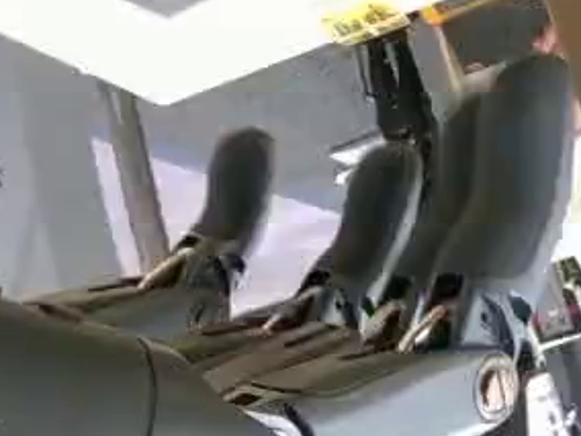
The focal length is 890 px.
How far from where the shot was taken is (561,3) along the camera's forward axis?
0.311 metres

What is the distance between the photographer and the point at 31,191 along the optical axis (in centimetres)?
149.0

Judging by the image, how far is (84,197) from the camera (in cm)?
161.3

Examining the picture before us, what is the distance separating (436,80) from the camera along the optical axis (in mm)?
2701

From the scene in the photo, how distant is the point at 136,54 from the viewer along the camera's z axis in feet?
1.975

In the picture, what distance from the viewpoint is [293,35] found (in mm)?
630

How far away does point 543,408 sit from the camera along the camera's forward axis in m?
2.118
